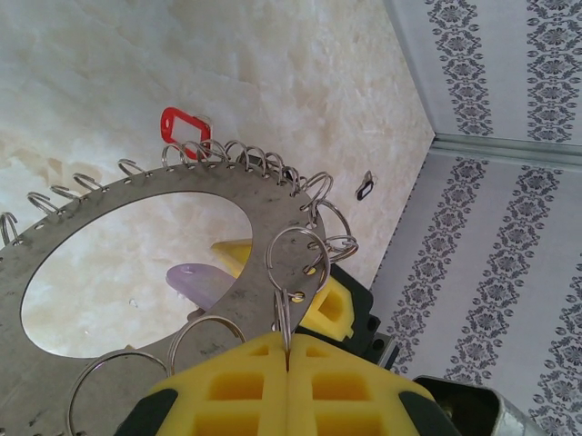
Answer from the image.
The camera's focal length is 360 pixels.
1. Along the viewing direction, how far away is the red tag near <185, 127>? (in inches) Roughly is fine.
13 inches.
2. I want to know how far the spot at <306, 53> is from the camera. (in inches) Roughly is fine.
17 inches.
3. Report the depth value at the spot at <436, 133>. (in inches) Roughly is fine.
33 inches.
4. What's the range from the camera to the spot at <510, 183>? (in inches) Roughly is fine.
29 inches.
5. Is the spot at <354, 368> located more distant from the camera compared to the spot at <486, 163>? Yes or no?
No.
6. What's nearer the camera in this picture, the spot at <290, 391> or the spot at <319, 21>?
The spot at <290, 391>.
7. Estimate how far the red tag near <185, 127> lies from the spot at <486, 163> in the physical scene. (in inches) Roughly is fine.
28 inches.
